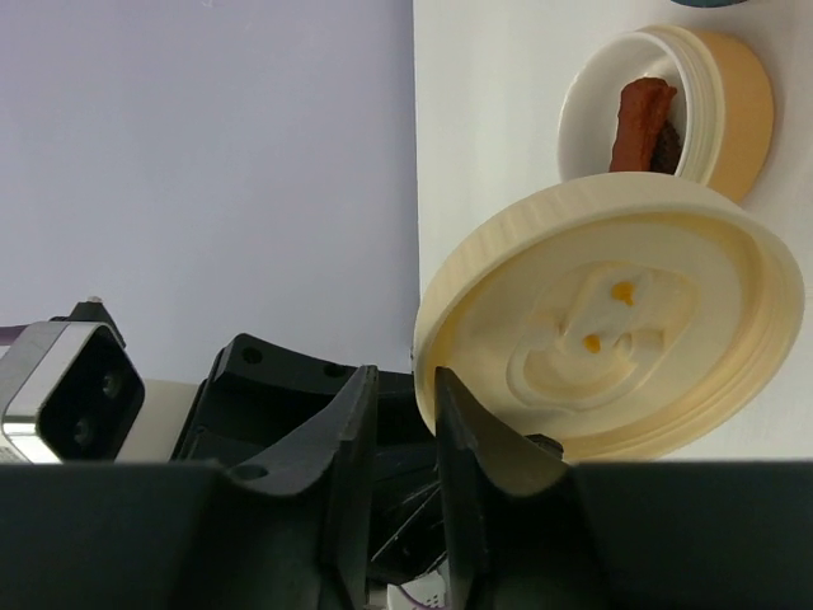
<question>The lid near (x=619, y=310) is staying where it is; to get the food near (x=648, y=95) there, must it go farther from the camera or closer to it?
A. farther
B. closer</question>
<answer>B</answer>
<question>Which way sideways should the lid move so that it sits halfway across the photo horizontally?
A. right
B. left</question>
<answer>B</answer>
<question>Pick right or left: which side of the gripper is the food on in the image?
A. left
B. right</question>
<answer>B</answer>
